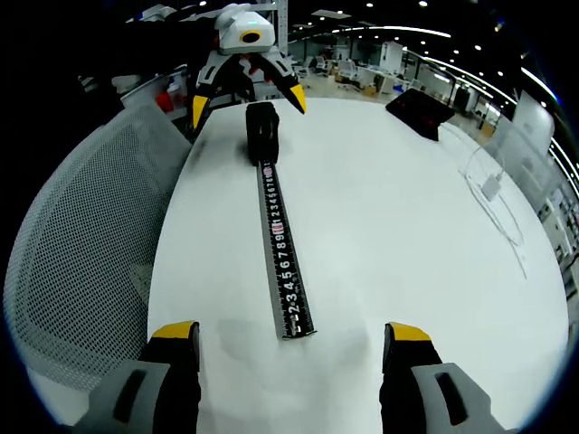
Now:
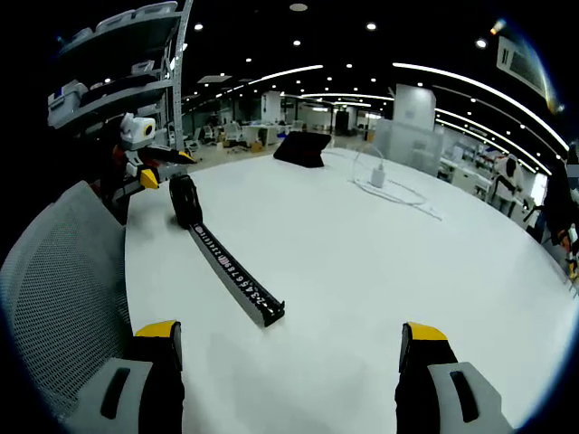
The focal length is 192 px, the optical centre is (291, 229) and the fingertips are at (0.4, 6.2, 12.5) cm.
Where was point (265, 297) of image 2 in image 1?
[301, 306]
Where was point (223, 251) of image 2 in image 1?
[282, 215]
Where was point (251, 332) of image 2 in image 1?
[268, 338]
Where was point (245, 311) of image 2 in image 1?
[273, 310]
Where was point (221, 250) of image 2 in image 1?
[280, 210]
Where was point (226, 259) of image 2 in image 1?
[281, 228]
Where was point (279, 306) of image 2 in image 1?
[309, 327]
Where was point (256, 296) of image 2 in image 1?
[292, 299]
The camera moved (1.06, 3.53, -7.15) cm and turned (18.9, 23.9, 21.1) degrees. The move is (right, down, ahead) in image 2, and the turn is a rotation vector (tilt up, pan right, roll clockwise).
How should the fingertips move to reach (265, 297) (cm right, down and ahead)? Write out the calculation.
Same point in image 1: (301, 306)
Lens distortion: small
Corrected for the turn = (301, 306) rotated by (-18.9, -23.9, -21.1) degrees = (262, 403)
Parallax in y = 403 - 297 = 106 px
Pixels from centre = 403 - 229 = 174 px
Depth = (focal length × move down - pixels from centre × move ahead) / parallax = (192 × 3.53 - 174 × (-7.15)) / 106 = (677.76 - (-1244.1)) / 106 = 1921.86 / 106 = 18.1 cm
Right of the camera ≈ -2.5 cm
Down from the camera ≈ 6.7 cm
Offset = (right, down, depth) - fingertips = (-2.5, 6.7, 18.1) - (0.4, 6.2, 12.5) = (-2.9, 0.5, 5.6) cm
If I closed now, would that point be between the fingertips? no
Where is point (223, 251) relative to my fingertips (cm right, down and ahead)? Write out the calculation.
Same point in image 1: (282, 215)
Lens distortion: small
Corrected for the turn = (282, 215) rotated by (-18.9, -23.9, -21.1) degrees = (202, 303)
Parallax in y = 303 - 251 = 52 px
Pixels from centre = 303 - 229 = 74 px
Depth = (focal length × move down - pixels from centre × move ahead) / parallax = (192 × 3.53 - 74 × (-7.15)) / 52 = (677.76 - (-529.1)) / 52 = 1206.86 / 52 = 23.2 cm
Right of the camera ≈ -8.6 cm
Down from the camera ≈ 2.8 cm
Offset = (right, down, depth) - fingertips = (-8.6, 2.8, 23.2) - (0.4, 6.2, 12.5) = (-9.0, -3.4, 10.7) cm
If I closed now, would that point be between the fingertips? no
